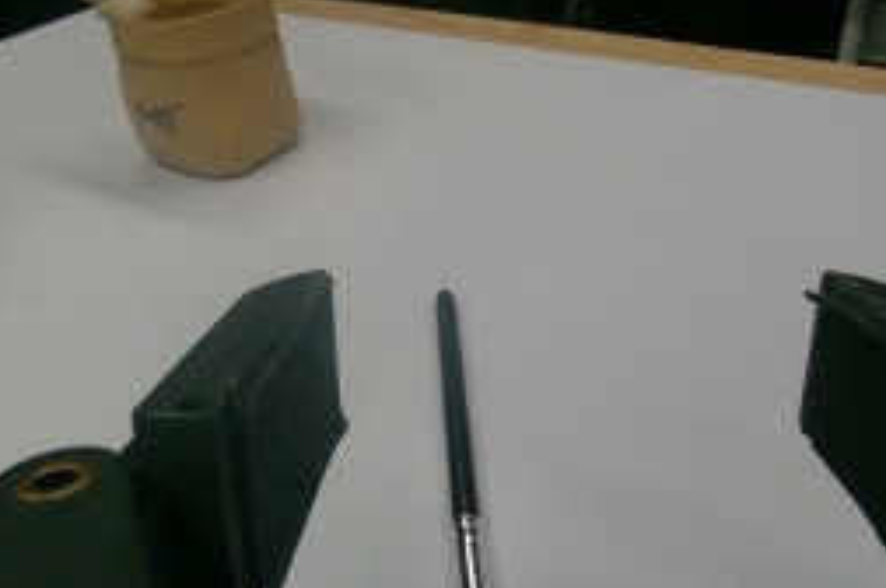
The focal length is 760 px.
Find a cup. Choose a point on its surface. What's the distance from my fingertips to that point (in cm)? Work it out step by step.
Where the fingertips would meet: at (566, 338), depth ≈ 11.2 cm
Cup: at (204, 78), depth ≈ 33.8 cm
Ahead = object depth - fingertip depth = 33.8 - 11.2 = 22.6 cm
Right of the fingertips ≈ -14.3 cm
Down from the fingertips ≈ -10.2 cm
Total distance = √(ahead² + right² + down²) = √(22.6² + (-14.3)² + (-10.2)²) = 28.6 cm
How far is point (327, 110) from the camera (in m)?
0.424
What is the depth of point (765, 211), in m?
0.314
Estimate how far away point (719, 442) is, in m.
0.218
